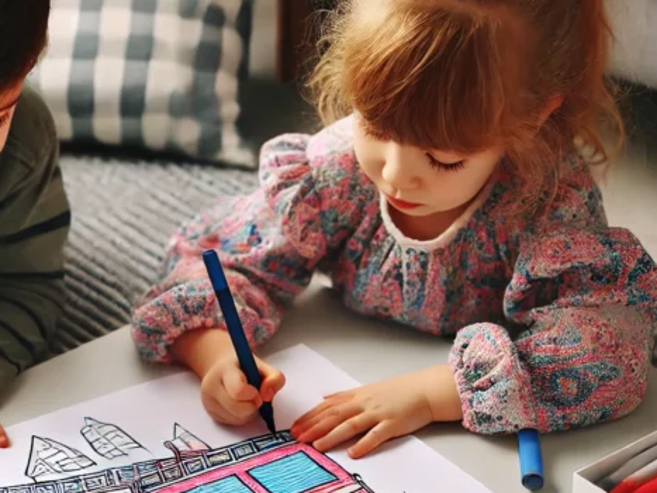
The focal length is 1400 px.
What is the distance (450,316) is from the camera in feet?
3.34

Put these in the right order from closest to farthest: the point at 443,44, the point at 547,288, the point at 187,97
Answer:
the point at 443,44, the point at 547,288, the point at 187,97

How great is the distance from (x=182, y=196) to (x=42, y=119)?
1.20 ft

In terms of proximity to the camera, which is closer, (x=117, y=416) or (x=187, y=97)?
(x=117, y=416)

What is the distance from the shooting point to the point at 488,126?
2.81 feet

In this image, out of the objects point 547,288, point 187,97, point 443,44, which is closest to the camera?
point 443,44

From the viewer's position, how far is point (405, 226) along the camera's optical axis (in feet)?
3.35

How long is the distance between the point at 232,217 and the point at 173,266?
59mm

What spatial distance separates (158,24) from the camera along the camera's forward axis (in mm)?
1473

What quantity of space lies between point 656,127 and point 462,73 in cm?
85

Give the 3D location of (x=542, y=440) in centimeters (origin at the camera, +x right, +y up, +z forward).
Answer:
(14, -13, 91)

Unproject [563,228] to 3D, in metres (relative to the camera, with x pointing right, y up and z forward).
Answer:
(0.16, 0.01, 0.96)

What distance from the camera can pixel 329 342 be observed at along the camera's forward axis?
101cm

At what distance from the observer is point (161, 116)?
145 centimetres

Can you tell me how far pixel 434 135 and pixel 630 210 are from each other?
2.10 feet

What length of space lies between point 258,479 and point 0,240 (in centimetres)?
32

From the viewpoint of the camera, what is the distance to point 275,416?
92 cm

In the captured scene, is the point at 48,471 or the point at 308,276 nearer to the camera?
the point at 48,471

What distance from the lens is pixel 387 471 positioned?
2.86 feet

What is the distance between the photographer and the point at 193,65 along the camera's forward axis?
147 centimetres

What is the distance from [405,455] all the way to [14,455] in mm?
249

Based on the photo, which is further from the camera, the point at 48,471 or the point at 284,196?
the point at 284,196

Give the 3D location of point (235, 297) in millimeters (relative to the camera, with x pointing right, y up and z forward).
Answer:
(-66, -36, 988)
